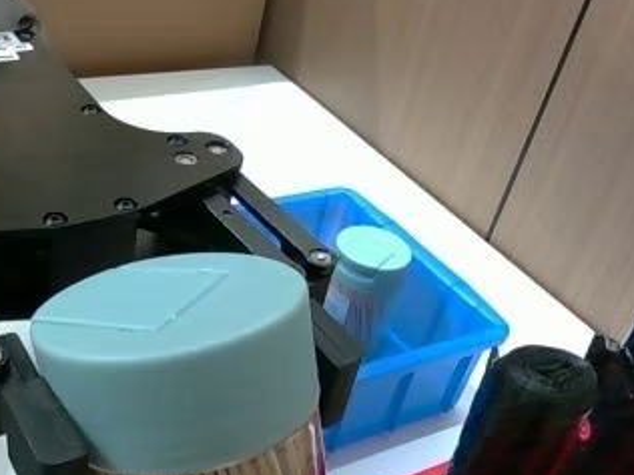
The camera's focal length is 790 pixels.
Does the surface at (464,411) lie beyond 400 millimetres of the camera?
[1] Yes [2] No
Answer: [1]
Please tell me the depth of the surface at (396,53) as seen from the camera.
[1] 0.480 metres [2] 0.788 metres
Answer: [2]
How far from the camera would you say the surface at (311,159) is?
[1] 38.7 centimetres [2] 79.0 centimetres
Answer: [2]
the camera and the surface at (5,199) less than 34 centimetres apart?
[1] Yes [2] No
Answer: [1]
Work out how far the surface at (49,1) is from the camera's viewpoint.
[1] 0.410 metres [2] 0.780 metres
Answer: [2]
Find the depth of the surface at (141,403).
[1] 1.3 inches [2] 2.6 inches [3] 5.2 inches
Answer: [3]
